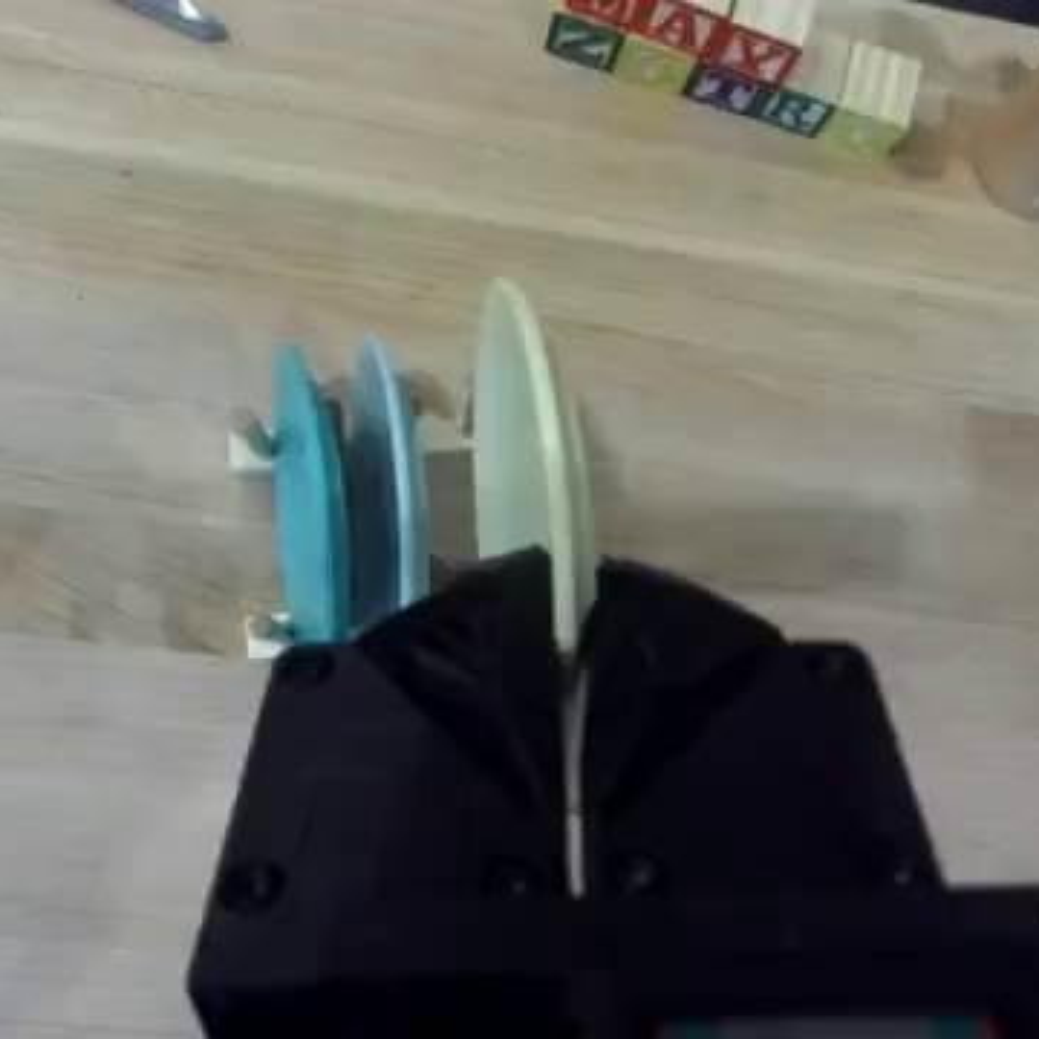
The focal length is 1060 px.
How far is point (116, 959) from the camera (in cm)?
37.0
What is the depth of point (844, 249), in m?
0.45
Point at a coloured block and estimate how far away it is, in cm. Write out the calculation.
Pixel: (653, 67)
Edges: (618, 55), (689, 78)
Size in pixels = √((689 − 618)² + (78 − 55)²) = 75 px
Real size ≈ 3.0 cm
Depth = focal length × real size / size in pixels = 1060 × 3.0 / 75 = 42.4 cm
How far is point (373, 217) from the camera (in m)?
0.42
